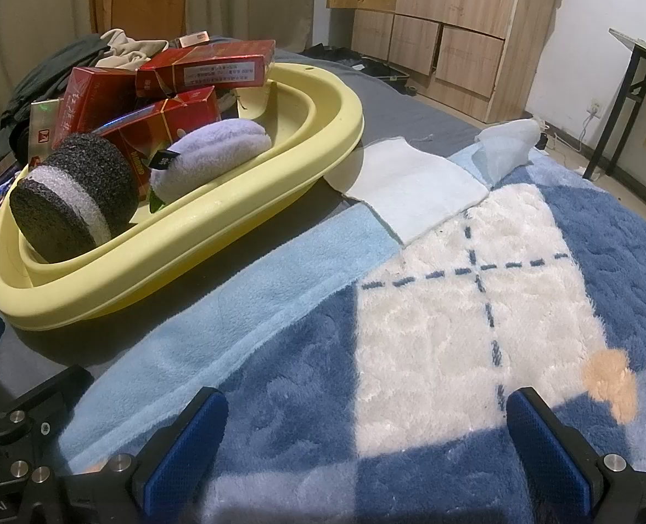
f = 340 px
From where this photo was taken, how far away is pixel [409, 105]?
Options: 50 centimetres | 14 centimetres | 26 centimetres | 96 centimetres
Answer: 26 centimetres
For this image, determine the depth of pixel [217, 307].
Options: 3 centimetres | 14 centimetres | 7 centimetres | 2 centimetres
Answer: 14 centimetres
What's the as-the-crow-flies distance from pixel [250, 130] to pixel [145, 348]?
Options: 7 centimetres | 11 centimetres | 17 centimetres
Answer: 11 centimetres
Find out if pixel [145, 348] is farther than 6 centimetres from the camera
Options: No | Yes
Answer: Yes
